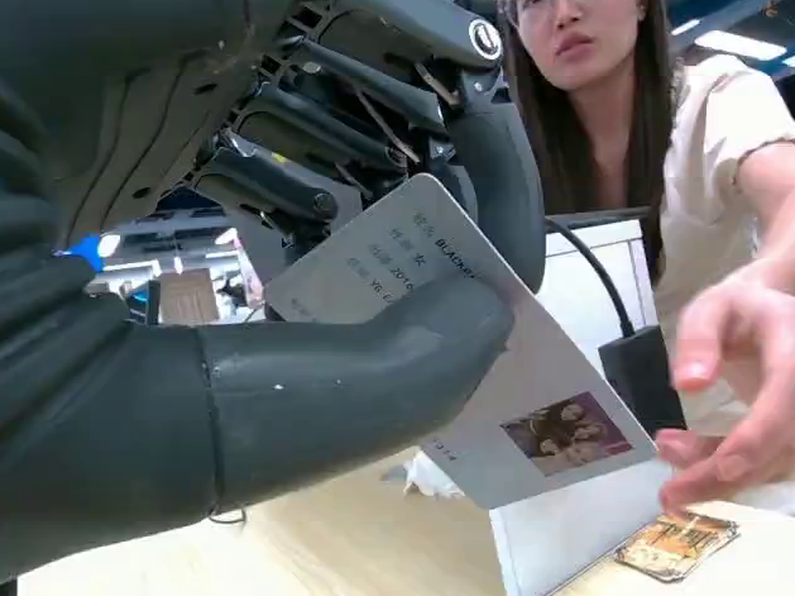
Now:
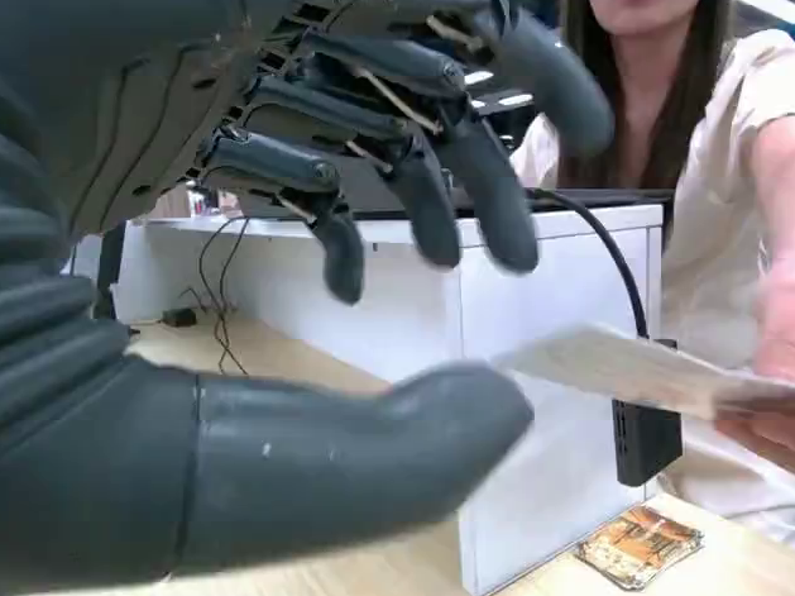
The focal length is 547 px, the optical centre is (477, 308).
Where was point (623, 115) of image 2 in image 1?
[592, 157]
